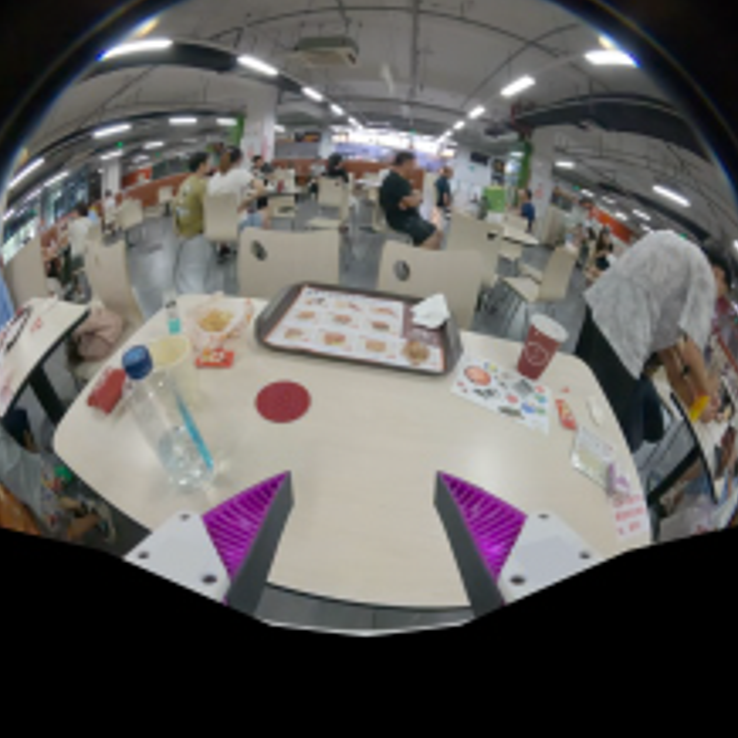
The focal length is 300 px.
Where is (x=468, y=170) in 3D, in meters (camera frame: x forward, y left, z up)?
(5.804, -2.489, 4.914)

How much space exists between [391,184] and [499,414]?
8.514 feet

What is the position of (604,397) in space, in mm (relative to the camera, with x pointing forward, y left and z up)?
(565, -597, -74)

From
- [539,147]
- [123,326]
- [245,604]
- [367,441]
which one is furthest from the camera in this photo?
[539,147]

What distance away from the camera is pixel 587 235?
4.58m

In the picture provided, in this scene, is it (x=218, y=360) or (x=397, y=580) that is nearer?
(x=397, y=580)

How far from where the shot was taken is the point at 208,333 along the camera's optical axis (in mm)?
517

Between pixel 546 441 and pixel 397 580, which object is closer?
pixel 397 580

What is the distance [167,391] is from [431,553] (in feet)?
1.15

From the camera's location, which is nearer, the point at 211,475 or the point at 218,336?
the point at 211,475

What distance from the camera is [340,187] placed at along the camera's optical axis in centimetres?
313.0

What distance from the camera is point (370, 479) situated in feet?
1.24

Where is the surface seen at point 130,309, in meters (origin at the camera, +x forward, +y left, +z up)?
(1.009, 1.109, 0.274)

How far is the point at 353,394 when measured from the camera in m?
0.50

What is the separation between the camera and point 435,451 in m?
0.42

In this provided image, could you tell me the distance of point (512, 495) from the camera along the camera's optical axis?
37.0 centimetres

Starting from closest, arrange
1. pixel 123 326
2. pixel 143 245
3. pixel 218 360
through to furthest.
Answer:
pixel 218 360
pixel 123 326
pixel 143 245

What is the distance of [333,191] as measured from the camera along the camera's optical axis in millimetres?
3195

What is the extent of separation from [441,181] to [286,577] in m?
5.24

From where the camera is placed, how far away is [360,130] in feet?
17.83

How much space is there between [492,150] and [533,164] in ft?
4.05

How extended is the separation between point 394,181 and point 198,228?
1.87m

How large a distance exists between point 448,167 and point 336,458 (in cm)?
517.6
